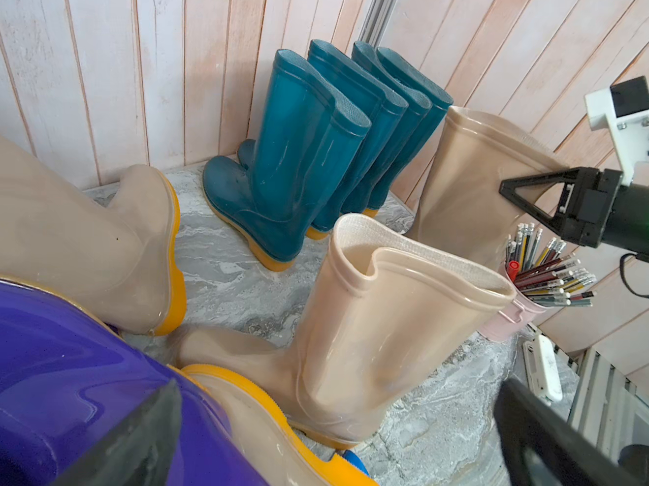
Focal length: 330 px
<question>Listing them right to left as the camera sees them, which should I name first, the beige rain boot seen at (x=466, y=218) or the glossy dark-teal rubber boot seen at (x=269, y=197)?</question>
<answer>the beige rain boot</answer>
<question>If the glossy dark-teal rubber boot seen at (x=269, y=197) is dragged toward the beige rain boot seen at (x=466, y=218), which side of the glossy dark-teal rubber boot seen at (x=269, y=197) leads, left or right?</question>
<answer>right</answer>
